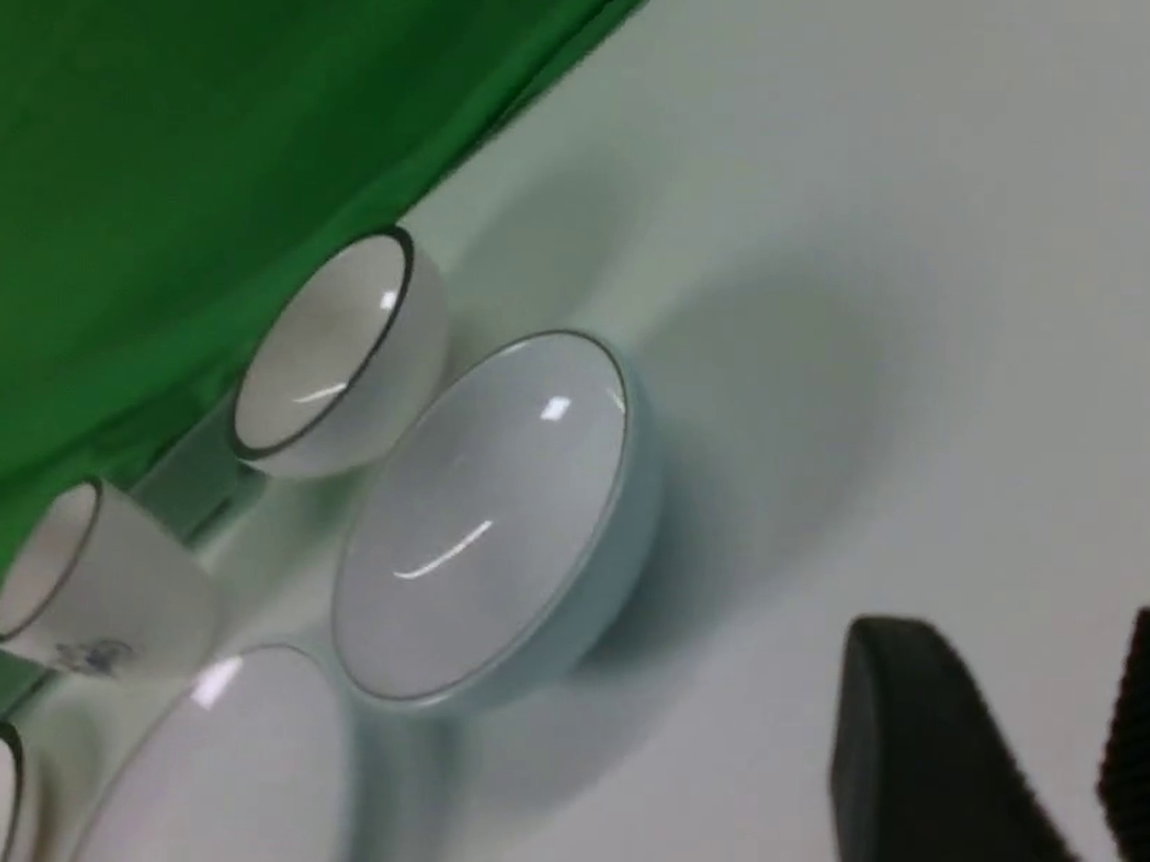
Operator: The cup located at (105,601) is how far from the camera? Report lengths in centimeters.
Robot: 51.3 centimeters
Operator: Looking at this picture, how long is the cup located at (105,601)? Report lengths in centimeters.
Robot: 9.6 centimeters
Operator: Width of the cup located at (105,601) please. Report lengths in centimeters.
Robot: 6.8 centimeters
